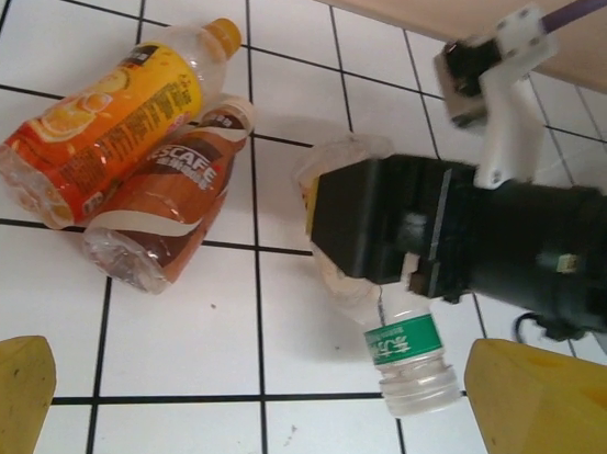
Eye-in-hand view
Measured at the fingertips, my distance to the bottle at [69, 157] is 0.180 meters.
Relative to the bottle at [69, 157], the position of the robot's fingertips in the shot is lower.
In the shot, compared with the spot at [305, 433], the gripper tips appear higher.
